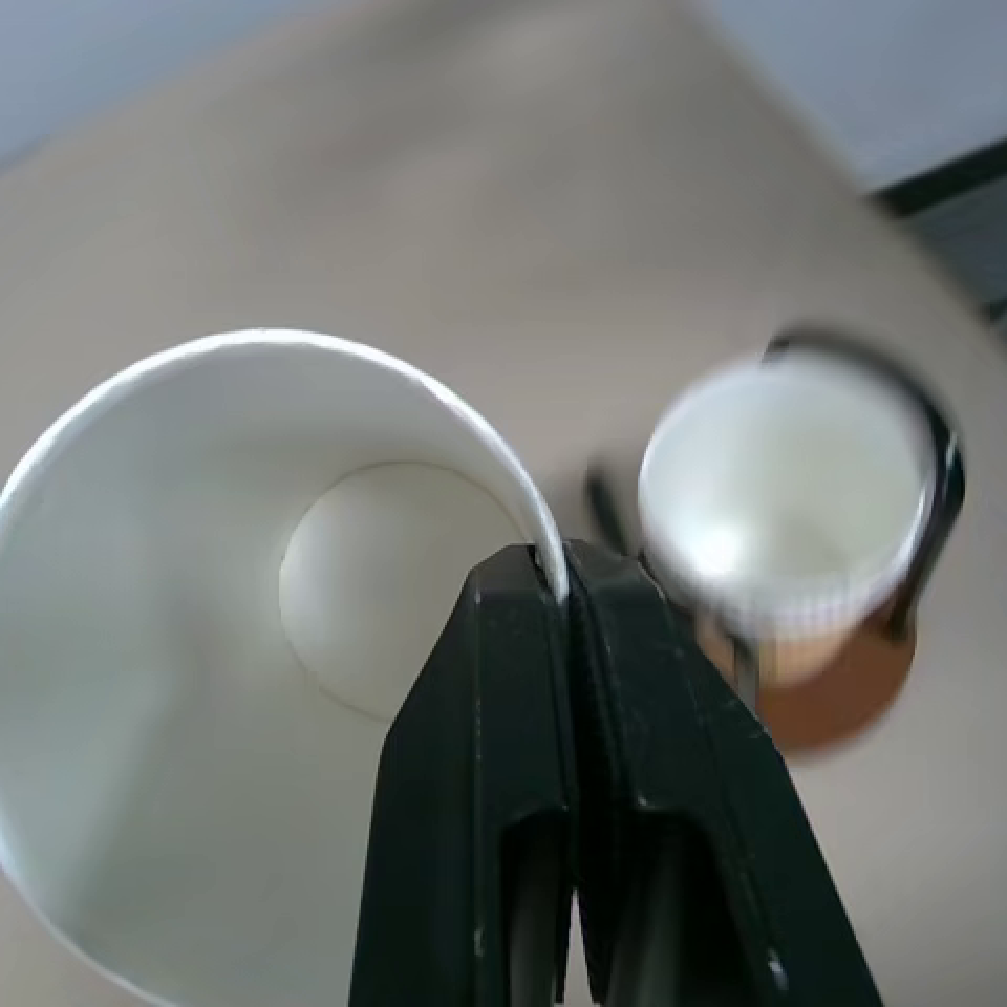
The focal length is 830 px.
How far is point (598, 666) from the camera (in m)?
0.07
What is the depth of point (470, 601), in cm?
7.6
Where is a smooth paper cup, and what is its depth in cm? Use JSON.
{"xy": [785, 473], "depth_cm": 24.7}
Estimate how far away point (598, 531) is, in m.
0.33
